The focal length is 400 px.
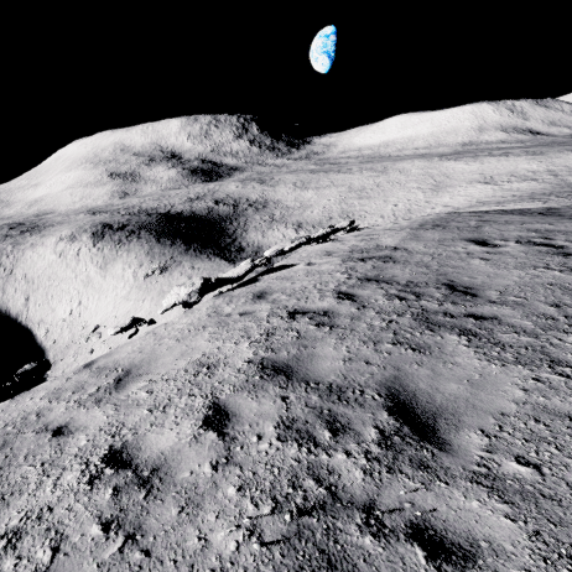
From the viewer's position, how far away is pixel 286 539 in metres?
2.57

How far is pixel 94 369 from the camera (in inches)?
256

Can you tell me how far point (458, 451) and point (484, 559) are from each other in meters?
0.99

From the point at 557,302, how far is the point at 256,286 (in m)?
6.36

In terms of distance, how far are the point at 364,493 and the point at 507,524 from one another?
92cm

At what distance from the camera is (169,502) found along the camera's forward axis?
295cm

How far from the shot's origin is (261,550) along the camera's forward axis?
249 cm

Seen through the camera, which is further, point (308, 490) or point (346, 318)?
point (346, 318)

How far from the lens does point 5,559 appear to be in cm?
257

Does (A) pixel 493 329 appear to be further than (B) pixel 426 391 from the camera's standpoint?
Yes

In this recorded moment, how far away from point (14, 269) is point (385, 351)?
7869cm

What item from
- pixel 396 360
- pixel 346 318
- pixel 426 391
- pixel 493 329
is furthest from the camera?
pixel 346 318

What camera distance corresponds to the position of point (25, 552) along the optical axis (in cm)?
259

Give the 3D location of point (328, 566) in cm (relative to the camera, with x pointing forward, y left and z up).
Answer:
(236, -27, -176)

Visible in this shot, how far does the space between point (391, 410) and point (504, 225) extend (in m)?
10.5

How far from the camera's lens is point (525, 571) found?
2.28 m

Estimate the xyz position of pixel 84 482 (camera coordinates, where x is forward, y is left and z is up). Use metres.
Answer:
(3.31, 1.82, -1.78)

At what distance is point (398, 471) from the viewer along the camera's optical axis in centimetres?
312

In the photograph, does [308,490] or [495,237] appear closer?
[308,490]

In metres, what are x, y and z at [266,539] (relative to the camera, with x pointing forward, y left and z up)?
(2.58, 0.13, -1.75)

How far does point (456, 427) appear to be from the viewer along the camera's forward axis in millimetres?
3584

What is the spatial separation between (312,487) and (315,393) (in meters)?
1.39

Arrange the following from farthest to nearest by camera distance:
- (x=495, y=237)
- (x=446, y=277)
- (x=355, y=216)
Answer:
(x=355, y=216)
(x=495, y=237)
(x=446, y=277)
